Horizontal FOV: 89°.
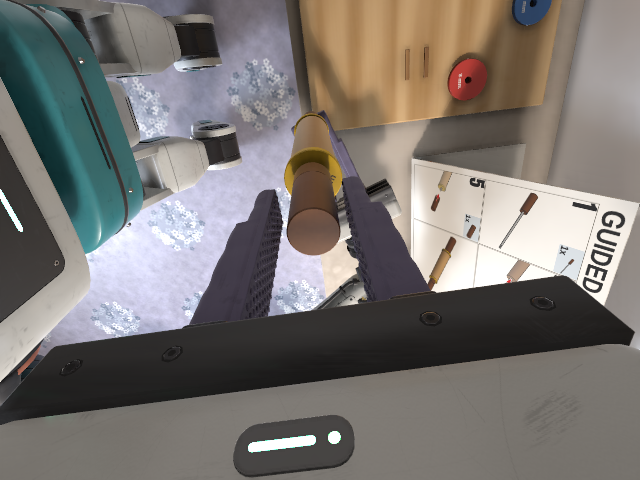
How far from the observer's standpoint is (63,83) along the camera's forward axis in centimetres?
34.4

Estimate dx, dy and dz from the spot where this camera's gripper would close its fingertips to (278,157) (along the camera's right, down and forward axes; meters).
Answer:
(-0.171, -0.325, 1.180)

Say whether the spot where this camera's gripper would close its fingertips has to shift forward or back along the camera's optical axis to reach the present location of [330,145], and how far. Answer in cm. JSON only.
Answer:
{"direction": "forward", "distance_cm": 8.9}

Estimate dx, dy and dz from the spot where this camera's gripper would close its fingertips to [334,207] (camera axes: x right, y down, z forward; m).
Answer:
(0.013, 0.007, -0.029)

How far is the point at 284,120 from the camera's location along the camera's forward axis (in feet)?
4.328

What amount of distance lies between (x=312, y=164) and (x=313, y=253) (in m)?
0.083

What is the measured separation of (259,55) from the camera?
1.212m

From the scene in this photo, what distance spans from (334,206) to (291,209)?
2.4cm

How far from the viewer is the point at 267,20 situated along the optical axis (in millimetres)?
1162

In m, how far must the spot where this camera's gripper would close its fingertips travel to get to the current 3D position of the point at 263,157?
1.245

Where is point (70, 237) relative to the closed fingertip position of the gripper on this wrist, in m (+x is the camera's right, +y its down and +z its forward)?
(-0.240, 0.022, 0.115)

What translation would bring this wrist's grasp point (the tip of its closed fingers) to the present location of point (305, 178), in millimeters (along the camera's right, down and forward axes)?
(-4, -14, -1)

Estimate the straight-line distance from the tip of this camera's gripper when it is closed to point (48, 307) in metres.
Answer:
0.268

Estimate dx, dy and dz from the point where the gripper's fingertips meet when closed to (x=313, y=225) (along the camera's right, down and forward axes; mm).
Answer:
(2, 17, -40)

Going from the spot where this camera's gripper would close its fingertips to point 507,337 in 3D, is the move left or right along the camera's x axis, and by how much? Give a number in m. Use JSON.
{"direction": "right", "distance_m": 0.042}

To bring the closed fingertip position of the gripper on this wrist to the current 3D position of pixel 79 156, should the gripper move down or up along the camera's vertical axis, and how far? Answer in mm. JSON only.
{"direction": "up", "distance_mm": 67}

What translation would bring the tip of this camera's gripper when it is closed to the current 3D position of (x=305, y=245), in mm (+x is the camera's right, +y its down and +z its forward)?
(-2, 27, -35)

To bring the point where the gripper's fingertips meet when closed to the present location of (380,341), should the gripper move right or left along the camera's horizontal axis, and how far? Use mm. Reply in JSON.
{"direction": "right", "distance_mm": 18}

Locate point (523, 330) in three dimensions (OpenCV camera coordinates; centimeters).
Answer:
(4.0, 1.8, 6.5)

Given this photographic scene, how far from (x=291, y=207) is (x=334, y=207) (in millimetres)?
24
